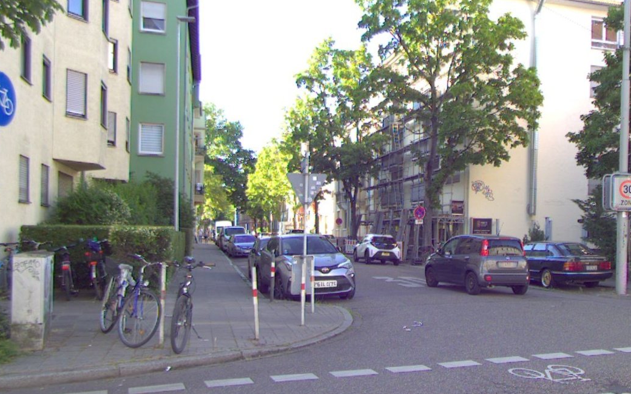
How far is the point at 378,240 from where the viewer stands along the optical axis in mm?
29907

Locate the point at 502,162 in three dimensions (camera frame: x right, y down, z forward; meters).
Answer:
(10.47, -1.88, 32.53)

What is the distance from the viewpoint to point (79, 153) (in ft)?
59.0

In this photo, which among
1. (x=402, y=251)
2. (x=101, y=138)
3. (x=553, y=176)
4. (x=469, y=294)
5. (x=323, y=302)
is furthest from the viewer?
(x=402, y=251)

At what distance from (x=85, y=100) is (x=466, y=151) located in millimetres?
17056

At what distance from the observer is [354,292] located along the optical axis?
14498 millimetres

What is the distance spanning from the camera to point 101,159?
64.4 ft

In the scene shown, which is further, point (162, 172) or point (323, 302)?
point (162, 172)

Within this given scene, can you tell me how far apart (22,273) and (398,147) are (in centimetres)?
3654

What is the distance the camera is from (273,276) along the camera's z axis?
14.0 meters

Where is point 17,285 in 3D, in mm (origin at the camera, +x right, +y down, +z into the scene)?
(-3395, 986, 7198)

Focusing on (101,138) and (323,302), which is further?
(101,138)

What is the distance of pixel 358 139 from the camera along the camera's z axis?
134ft

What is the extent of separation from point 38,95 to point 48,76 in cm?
116

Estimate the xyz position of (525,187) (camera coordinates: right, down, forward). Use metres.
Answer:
(11.87, -0.53, 32.78)

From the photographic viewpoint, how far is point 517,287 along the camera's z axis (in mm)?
14928

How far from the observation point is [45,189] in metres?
17.1

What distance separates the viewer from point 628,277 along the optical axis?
1844cm

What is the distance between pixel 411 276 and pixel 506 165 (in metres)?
16.1

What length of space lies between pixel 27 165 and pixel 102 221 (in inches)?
109

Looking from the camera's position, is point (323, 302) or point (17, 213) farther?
point (17, 213)

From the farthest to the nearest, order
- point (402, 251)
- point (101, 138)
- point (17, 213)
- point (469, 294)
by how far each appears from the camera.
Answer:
point (402, 251), point (101, 138), point (17, 213), point (469, 294)

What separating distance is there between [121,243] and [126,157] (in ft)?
47.2
